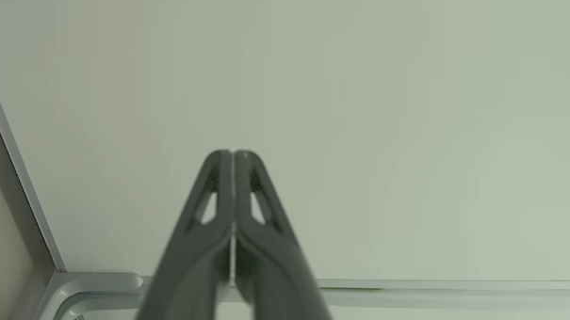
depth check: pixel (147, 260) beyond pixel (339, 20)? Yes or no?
Yes.

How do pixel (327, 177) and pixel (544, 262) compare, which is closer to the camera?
Pixel (327, 177).

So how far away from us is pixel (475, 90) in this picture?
0.677 m.

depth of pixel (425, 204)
0.821 m.

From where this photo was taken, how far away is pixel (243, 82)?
0.667 m.

